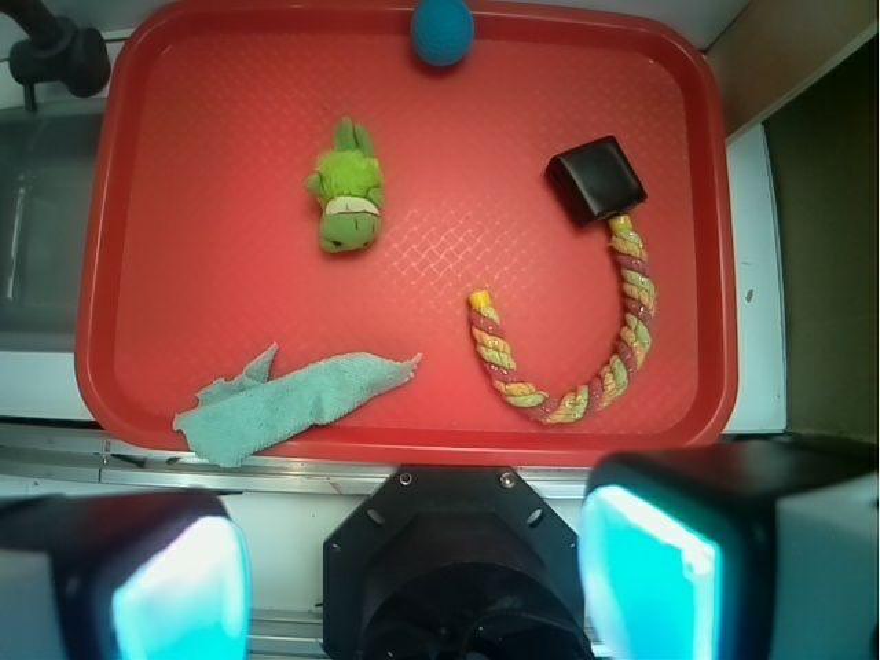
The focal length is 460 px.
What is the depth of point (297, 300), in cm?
28.5
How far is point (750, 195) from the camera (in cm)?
30.3
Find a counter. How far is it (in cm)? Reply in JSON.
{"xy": [754, 275], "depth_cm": 30.0}
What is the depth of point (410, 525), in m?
0.250
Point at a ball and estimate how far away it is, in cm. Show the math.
Position in the image: (442, 30)
Opposite edges: (411, 33), (473, 33)
Span in the image = 473 - 411 = 62 px
Real span ≈ 4.0 cm
Depth = focal length × real span / span in the image = 460 × 4.0 / 62 = 29.7 cm
